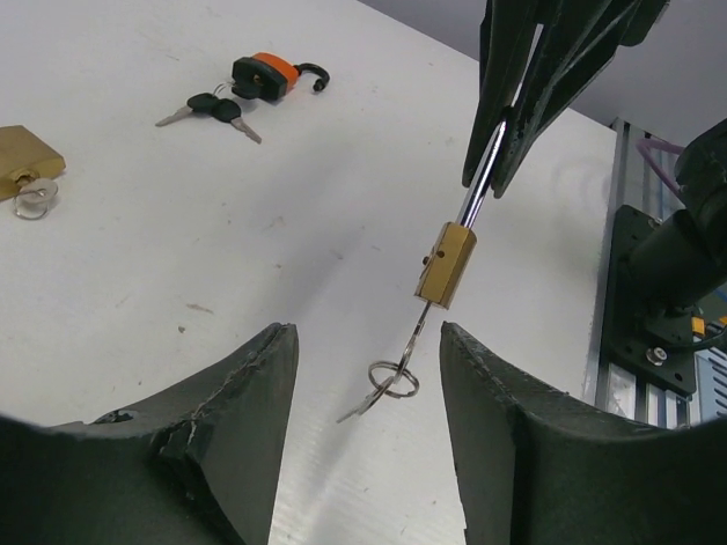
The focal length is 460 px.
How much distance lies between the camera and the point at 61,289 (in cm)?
24.5

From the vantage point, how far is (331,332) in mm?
273

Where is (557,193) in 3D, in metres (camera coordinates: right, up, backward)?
(0.186, 0.076, -0.434)

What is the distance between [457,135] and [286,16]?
241 millimetres

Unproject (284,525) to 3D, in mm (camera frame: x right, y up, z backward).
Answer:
(-36, -115, -204)

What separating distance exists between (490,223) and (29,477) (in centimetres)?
37.0

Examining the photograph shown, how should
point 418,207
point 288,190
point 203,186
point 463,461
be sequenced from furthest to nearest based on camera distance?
point 418,207 → point 288,190 → point 203,186 → point 463,461

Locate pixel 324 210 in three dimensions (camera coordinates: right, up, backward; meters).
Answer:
(-0.029, 0.046, -0.336)

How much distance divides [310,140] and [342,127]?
38 millimetres

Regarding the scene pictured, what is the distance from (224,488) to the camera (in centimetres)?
7.8

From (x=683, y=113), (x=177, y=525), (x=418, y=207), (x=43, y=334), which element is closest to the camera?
(x=177, y=525)

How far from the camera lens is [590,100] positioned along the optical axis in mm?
591

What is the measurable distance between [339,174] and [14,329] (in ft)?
0.77

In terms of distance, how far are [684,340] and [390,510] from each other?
268 mm

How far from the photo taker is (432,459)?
241mm

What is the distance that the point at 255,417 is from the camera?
0.10 meters

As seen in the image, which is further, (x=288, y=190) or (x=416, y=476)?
(x=288, y=190)

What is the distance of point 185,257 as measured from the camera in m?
0.28

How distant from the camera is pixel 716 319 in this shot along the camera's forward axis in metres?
0.38

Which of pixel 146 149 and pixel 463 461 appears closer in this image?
pixel 463 461

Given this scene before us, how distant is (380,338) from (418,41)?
1.427 ft

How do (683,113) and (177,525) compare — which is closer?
(177,525)

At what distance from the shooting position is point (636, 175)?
504mm
